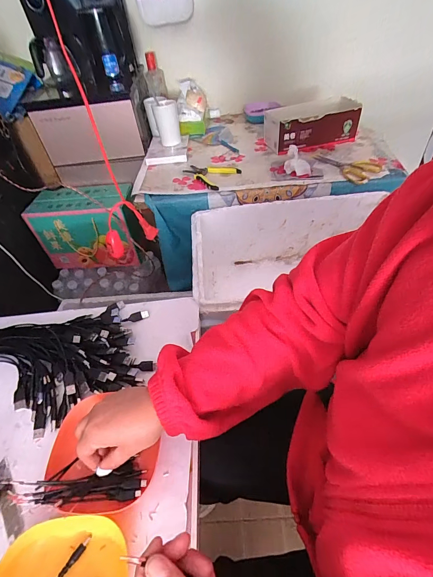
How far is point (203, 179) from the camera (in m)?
0.86
